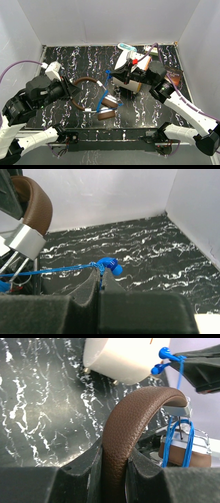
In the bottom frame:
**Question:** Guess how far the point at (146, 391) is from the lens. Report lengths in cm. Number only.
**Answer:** 11.9

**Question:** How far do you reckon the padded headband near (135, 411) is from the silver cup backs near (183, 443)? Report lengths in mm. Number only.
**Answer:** 143

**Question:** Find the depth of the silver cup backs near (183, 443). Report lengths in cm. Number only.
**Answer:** 21.0

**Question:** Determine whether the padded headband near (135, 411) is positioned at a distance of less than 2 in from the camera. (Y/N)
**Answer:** N

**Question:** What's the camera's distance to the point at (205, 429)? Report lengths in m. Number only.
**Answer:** 0.753

